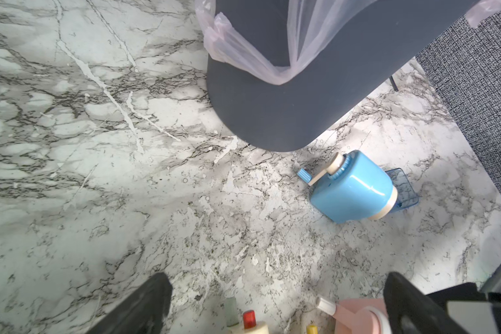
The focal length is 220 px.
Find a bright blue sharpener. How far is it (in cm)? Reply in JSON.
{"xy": [354, 192], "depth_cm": 23.7}
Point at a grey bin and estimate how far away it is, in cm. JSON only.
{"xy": [277, 117], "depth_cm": 23.0}
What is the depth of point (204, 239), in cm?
22.2
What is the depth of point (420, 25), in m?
0.146
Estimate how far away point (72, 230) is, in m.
0.184
